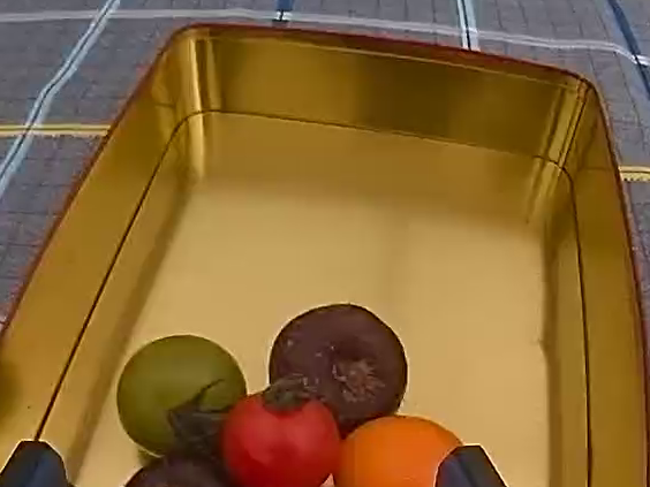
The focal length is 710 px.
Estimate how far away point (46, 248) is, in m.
0.21
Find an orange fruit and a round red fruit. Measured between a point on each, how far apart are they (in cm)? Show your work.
Orange fruit: at (388, 464), depth ≈ 17.8 cm
Round red fruit: at (279, 443), depth ≈ 17.9 cm
Gap across the image ≈ 2.9 cm
Depth gap = 17.9 - 17.8 = 0.1 cm
Distance = √(gap across the image² + depth gap²) = √(2.9² + 0.1²) = 2.9 cm
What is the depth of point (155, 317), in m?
0.25
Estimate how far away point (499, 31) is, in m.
0.36
